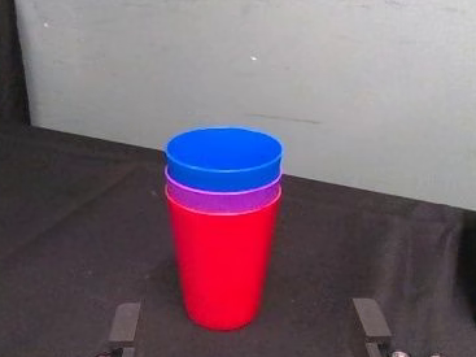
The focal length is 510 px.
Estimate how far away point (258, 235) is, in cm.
27.0
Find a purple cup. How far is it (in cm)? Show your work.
Location: (206, 201)
Endpoints: (168, 190), (276, 196)
Apparent span = √((276 - 168)² + (196 - 190)²) = 108 px
Physical span ≈ 5.7 cm
Distance from the camera = focal length · physical span / apparent span = 510 · 5.7 / 108 = 26.9 cm
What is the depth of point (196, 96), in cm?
83.8
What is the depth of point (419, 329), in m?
0.297
